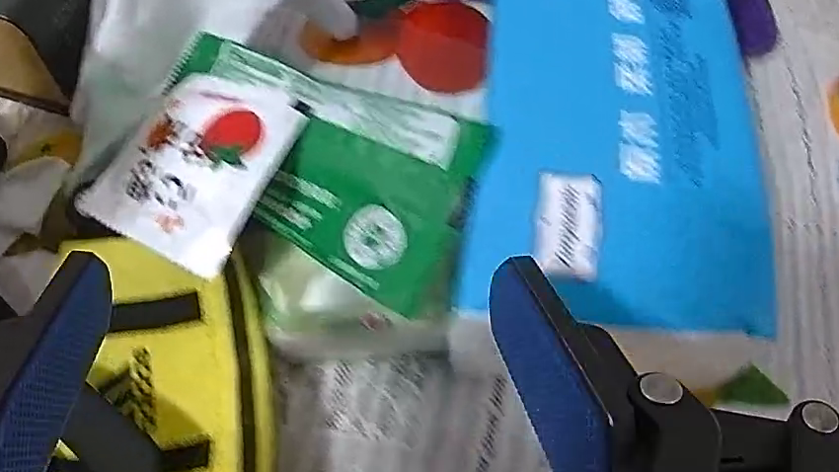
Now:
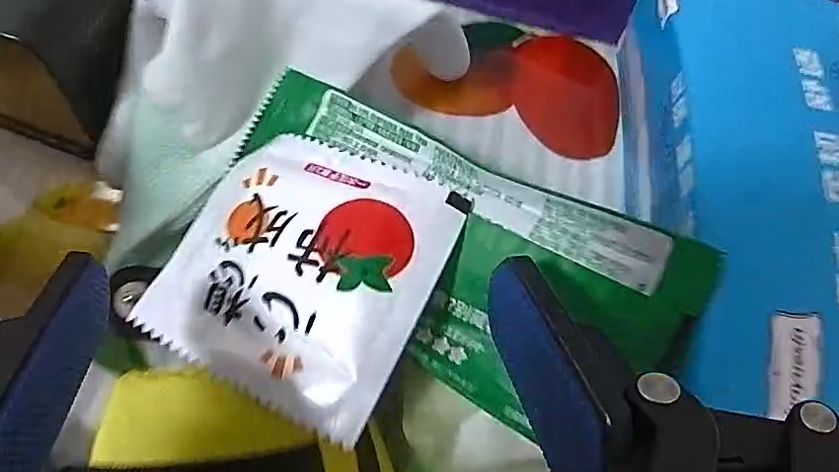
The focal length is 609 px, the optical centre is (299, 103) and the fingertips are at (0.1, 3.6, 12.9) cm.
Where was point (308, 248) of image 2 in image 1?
[194, 144]
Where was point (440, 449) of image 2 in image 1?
[291, 297]
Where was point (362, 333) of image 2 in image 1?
[225, 199]
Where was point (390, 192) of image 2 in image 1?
[253, 103]
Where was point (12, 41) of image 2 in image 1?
[4, 20]
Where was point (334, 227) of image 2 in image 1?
[211, 129]
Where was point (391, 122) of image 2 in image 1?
[267, 61]
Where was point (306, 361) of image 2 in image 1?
[187, 221]
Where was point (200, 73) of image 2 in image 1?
[134, 36]
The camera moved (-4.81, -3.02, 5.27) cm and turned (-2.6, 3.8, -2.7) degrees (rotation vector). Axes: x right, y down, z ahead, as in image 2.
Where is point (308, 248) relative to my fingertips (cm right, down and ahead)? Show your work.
Same point in image 1: (194, 144)
Lens distortion: small
With the camera's turn undone = (194, 144) rotated by (2.6, -3.8, 2.7) degrees = (151, 111)
Parallax in x = 151 - 308 = -157 px
Pixels from centre = 151 - 299 = -148 px
Depth = (focal length * move right - pixels from centre * move ahead) / parallax = (609 * (-4.81) - (-148) * 5.27) / (-157) = (-2929.29 - (-779.96)) / (-157) = -2149.33 / (-157) = 13.7 cm
Right of the camera = (x - centre x) * depth / focal length = (308 - 299) * 13.7 / 609 = 0.2 cm
Down from the camera = (y - centre y) * depth / focal length = (248 - 103) * 13.7 / 609 = 3.3 cm
Offset = (right, down, depth) - fingertips = (0.2, 3.3, 13.7) - (0.1, 3.6, 12.9) = (0.1, -0.3, 0.8) cm
If I closed now, would that point be between the fingertips? maybe
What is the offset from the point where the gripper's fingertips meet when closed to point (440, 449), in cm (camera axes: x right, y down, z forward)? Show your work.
Same point in image 1: (291, 297)
Lens distortion: too large to triangulate
Depth by eye ≈ 11.7 cm
Right of the camera ≈ 3.1 cm
Down from the camera ≈ 7.7 cm
Offset = (right, down, depth) - fingertips = (3.1, 7.7, 11.7) - (0.1, 3.6, 12.9) = (3.0, 4.1, -1.2) cm
If I closed now, would that point be between the fingertips? no
